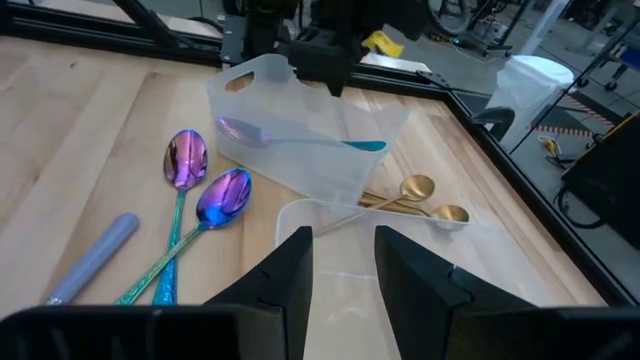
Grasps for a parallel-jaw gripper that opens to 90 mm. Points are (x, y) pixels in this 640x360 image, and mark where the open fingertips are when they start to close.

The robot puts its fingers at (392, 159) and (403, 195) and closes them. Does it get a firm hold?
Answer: No

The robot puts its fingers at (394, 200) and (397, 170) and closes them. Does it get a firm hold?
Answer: No

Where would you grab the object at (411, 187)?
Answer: [[408, 173], [425, 213]]

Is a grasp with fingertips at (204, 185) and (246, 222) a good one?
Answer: Yes

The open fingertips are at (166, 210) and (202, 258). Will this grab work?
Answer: No

